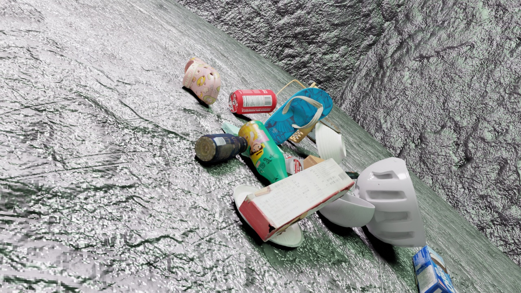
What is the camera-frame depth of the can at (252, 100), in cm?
116.5
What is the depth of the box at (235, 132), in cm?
96.9
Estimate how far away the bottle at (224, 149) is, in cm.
77.8
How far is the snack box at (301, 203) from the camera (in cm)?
69.4
